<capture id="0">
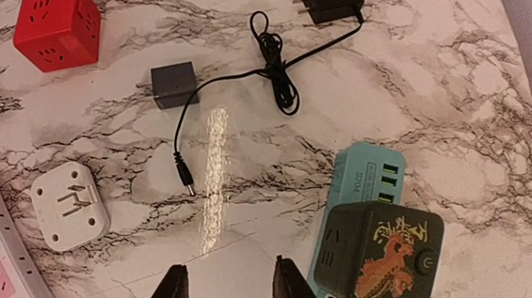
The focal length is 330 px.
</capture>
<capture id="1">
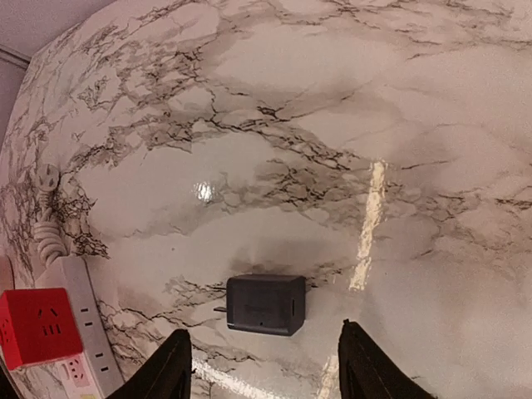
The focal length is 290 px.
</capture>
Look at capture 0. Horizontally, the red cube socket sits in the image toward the left.
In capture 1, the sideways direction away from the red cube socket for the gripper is right.
